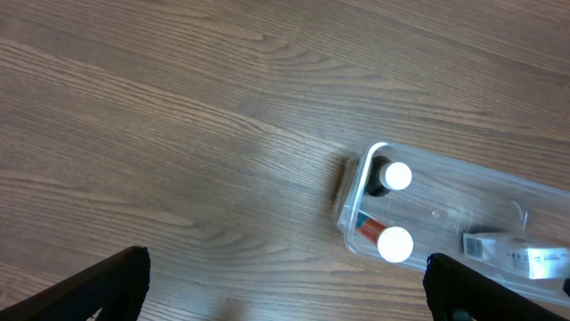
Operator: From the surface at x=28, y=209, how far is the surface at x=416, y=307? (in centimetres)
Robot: Roughly 55.2 cm in a straight line.
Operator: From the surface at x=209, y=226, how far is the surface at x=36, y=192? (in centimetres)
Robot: Roughly 23.2 cm in a straight line.
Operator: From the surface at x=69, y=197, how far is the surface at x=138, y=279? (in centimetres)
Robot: Roughly 38.1 cm in a straight line.
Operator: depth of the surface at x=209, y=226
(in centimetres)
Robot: I'd say 39.8 cm.
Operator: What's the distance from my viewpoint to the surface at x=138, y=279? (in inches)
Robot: Around 3.5 in.
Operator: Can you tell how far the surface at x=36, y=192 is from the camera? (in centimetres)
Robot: Approximately 37.8 cm.
